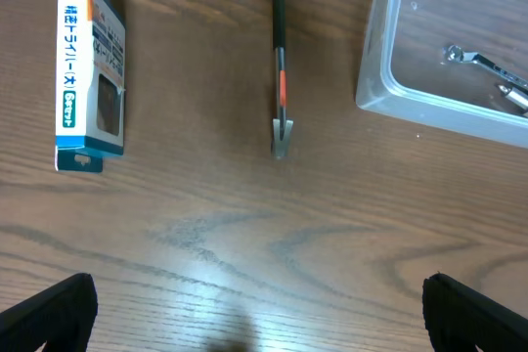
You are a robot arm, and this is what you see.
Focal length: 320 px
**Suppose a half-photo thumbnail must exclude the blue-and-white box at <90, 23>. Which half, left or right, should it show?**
right

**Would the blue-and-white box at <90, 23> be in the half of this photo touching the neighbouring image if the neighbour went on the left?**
yes

